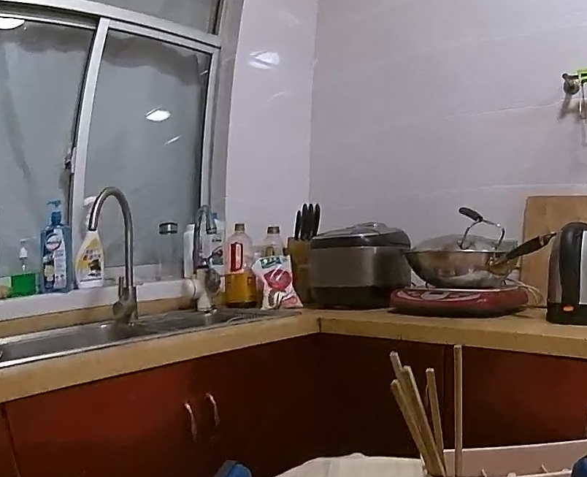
the point at (519, 126) observed depth: 1.3 meters
the point at (193, 47) observed depth: 1.7 meters
the point at (371, 101) observed depth: 1.8 meters
the point at (315, 252) observed depth: 1.3 meters
the point at (580, 271) observed depth: 0.8 meters
